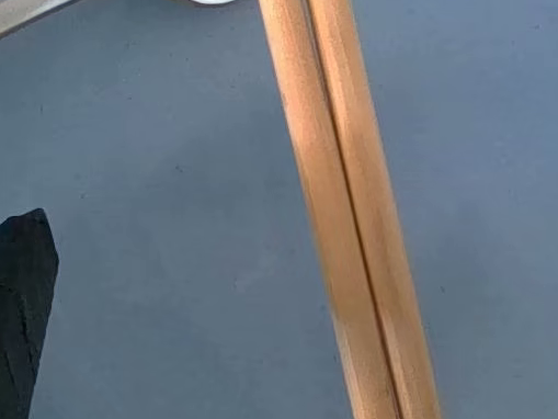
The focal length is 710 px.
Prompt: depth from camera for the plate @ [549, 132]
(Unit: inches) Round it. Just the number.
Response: 6

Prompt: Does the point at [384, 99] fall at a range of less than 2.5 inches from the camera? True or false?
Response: False

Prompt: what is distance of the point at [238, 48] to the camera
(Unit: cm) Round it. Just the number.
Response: 14

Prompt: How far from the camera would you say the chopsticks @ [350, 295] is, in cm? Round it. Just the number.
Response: 11

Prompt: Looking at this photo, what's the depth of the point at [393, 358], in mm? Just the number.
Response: 110

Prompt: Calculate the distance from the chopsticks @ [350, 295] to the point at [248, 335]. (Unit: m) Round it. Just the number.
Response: 0.03

